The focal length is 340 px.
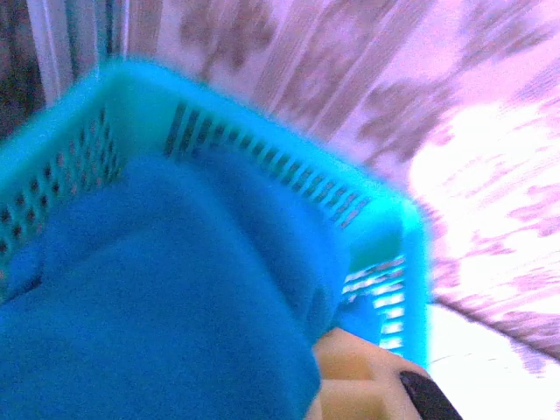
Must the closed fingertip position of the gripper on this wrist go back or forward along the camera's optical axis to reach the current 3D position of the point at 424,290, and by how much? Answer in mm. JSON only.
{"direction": "forward", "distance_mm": 139}

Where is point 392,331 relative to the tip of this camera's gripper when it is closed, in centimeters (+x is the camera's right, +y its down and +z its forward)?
(7.1, 4.6, 13.3)

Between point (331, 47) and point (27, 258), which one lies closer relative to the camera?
point (27, 258)

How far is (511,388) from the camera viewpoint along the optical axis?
1.169ft

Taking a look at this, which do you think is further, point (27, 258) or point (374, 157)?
point (374, 157)

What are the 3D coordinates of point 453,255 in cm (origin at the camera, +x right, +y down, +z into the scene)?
(16.5, 4.4, 32.8)

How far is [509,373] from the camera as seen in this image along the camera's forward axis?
1.197 feet

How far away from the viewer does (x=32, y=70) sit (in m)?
0.211

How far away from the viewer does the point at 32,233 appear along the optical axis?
0.187m

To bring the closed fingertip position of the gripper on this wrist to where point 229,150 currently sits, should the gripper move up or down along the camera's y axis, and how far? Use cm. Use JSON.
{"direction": "up", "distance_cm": 7.8}

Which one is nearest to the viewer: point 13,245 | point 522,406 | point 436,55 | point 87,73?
point 13,245

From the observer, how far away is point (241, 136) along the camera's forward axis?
24.8 cm

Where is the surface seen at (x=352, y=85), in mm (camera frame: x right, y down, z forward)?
(45, -82, 223)

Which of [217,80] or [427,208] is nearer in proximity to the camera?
[217,80]

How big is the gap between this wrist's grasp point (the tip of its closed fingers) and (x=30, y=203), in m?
0.164

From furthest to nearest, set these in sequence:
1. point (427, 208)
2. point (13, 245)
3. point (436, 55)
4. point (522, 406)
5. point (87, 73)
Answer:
point (522, 406) → point (427, 208) → point (87, 73) → point (436, 55) → point (13, 245)

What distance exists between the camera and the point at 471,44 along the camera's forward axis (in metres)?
0.188

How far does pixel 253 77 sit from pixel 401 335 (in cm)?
20.0

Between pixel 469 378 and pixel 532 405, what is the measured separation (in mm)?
84

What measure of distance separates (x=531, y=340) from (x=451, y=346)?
0.139m

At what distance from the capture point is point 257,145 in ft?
0.830

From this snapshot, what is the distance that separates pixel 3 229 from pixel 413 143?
0.825 ft

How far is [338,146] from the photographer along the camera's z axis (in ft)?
0.865

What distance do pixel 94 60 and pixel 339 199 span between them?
20.2 centimetres

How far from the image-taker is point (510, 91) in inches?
7.92

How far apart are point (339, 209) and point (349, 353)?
217 mm

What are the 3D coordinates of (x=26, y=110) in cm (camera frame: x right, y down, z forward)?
(-16.8, -6.5, 22.1)
